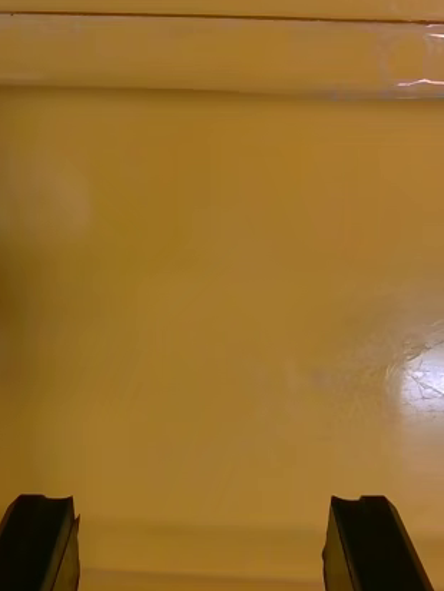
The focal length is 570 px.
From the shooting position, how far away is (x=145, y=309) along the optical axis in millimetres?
228

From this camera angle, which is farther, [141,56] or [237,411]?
[237,411]

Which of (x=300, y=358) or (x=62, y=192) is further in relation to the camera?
(x=300, y=358)

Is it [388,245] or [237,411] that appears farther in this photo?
[237,411]

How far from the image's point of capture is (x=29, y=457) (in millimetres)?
273

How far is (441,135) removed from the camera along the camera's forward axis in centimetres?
18.9

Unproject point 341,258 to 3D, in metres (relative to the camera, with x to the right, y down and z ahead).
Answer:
(0.045, -0.014, 0.214)

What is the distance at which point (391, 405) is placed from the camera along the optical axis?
0.825 ft

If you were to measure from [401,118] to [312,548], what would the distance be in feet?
0.727

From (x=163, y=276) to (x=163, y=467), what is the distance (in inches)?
4.07

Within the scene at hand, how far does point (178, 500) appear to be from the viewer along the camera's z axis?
0.937 ft

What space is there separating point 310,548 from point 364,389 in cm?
10.6

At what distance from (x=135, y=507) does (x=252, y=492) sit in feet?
0.193

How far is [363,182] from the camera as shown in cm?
19.8

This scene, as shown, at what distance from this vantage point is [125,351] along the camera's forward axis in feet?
0.783

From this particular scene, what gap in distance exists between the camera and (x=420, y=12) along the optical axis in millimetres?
110

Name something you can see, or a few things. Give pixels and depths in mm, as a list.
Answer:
- yellow bin (218, 282): 221 mm

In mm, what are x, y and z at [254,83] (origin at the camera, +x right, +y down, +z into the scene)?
(7, -45, 117)
